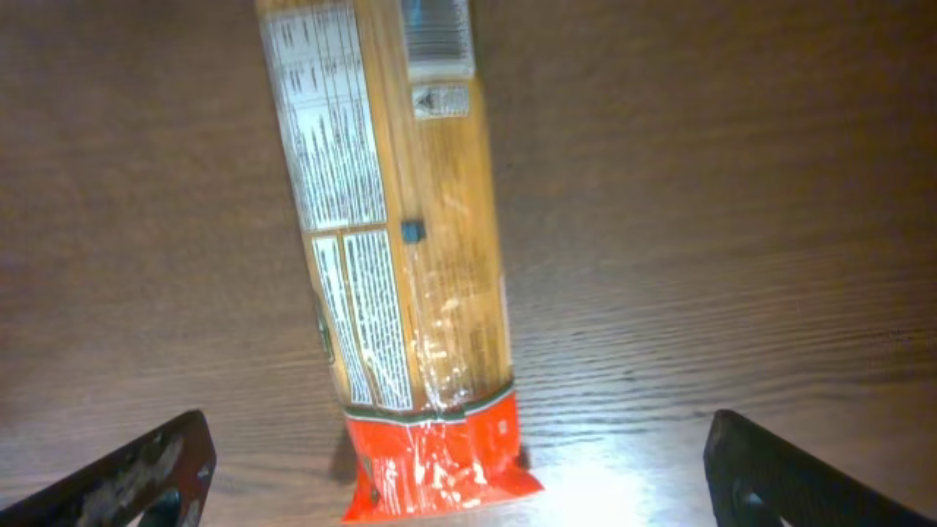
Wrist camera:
1. Where is the red-ended packet @ [369, 57] vertically relative to where my hand is pointing, in the wrist camera image? A rough figure will do.
7 cm up
2. Looking at the gripper, is the red-ended packet @ [369, 57] off to its left or its right?
left
3. What forward distance along the approach axis separates the fingertips from the red-ended packet @ [369, 57]? A rough figure will do.
approx. 12 cm
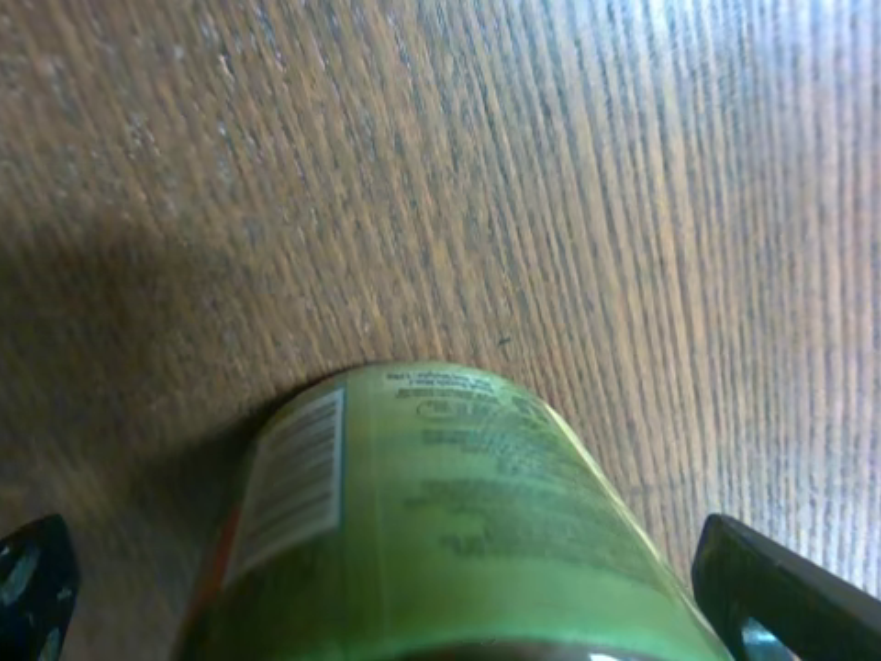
4. Where is the green can @ [435, 538] vertically relative to where my hand is pointing, in the wrist camera image? A rough figure will do.
3 cm up
